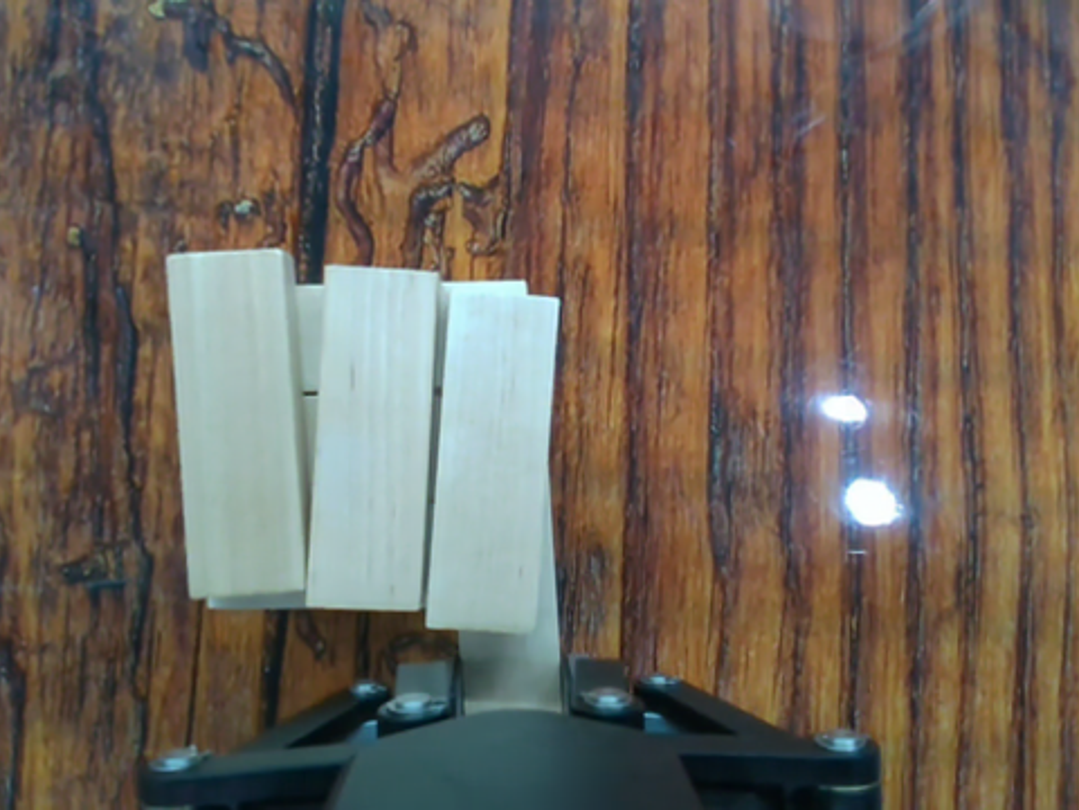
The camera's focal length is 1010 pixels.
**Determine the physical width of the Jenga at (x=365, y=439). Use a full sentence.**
For the Jenga at (x=365, y=439), the width is 2.5 centimetres.

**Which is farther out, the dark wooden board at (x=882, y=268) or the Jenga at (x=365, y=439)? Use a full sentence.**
As for the dark wooden board at (x=882, y=268) and the Jenga at (x=365, y=439), the farther away is the dark wooden board.

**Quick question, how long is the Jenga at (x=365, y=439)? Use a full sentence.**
At full length, the Jenga at (x=365, y=439) measures close to 7.5 centimetres.

